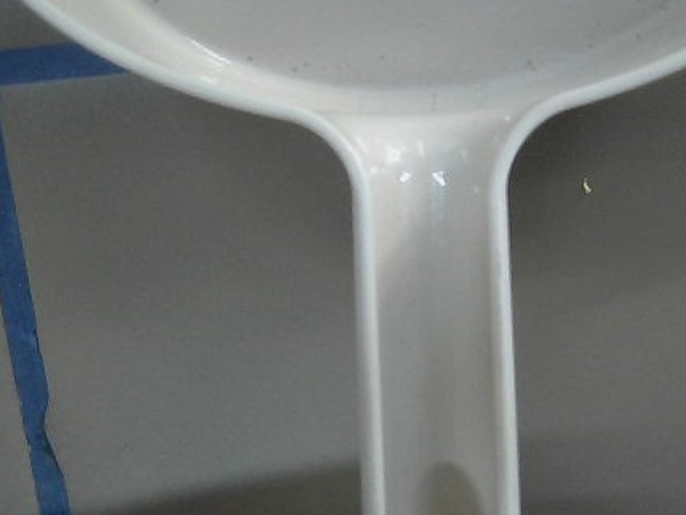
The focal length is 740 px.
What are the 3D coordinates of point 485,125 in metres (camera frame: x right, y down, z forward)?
(0.030, -0.028, 0.157)

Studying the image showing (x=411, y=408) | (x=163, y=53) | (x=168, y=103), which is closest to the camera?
(x=411, y=408)

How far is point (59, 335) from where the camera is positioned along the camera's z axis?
234 mm

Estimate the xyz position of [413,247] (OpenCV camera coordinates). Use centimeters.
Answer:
(1.5, -0.2, 15.4)

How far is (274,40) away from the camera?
0.20 meters

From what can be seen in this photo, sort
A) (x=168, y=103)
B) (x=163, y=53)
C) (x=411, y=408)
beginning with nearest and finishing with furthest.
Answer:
(x=411, y=408), (x=163, y=53), (x=168, y=103)

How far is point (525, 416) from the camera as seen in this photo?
0.735ft

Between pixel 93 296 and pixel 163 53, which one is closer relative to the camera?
pixel 163 53

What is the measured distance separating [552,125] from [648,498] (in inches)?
4.68

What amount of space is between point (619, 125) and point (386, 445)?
0.12m

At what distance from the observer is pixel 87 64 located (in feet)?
0.73

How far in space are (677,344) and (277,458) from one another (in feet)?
0.42

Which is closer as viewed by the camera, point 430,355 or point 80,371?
point 430,355

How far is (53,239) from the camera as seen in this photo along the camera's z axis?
0.755ft

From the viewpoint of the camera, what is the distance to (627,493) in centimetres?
22.5

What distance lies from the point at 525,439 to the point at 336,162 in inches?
4.02

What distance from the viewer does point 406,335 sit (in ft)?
0.50

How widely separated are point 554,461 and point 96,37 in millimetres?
173

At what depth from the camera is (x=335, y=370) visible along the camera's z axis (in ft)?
0.75

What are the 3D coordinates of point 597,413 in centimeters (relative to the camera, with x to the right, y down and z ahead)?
(7.8, 4.8, 22.3)

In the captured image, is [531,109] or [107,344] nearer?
[531,109]

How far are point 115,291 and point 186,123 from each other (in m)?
0.06

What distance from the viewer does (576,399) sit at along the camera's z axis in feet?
0.73
